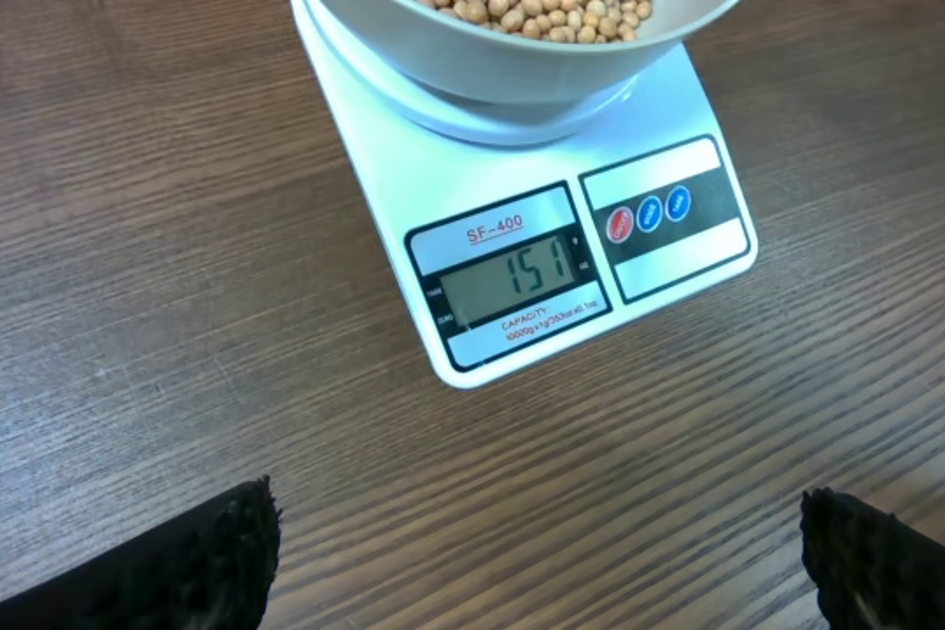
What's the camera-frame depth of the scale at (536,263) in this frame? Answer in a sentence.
The scale at (536,263) appears at a camera distance of 8.7 inches.

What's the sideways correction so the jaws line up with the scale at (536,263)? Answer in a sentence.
For the fingers to line up with the scale at (536,263), the hand should shift 0.3 inches left.

